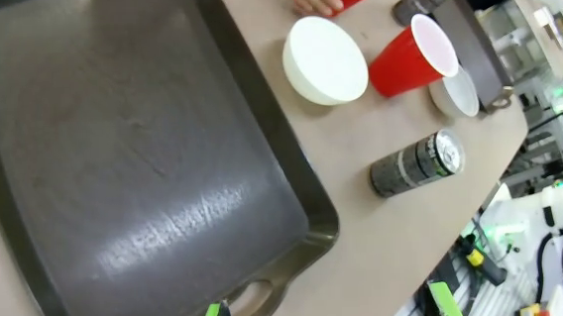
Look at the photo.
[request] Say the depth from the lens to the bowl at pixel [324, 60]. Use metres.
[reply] 0.400 metres
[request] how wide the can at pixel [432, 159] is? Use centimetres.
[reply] 4.8 centimetres
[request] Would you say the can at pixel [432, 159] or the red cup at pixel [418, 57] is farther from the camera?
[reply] the red cup
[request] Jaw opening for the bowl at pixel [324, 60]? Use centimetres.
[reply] 10.8 centimetres
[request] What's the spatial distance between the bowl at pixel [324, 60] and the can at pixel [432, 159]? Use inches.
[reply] 6.5 inches
